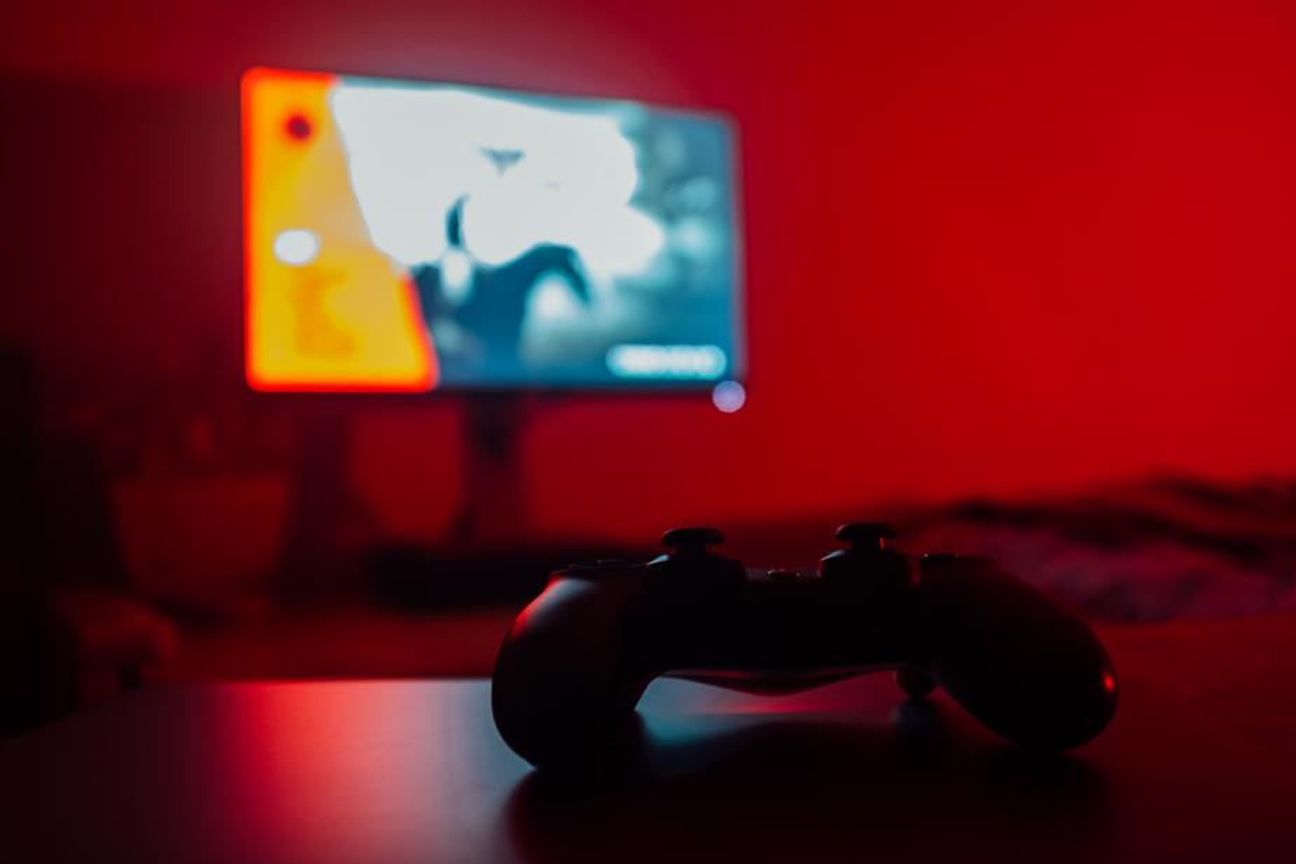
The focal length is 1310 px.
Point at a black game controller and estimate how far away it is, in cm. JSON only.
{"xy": [793, 640], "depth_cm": 34.0}
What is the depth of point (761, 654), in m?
0.341
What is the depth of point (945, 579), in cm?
34.5
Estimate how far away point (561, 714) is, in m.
0.320
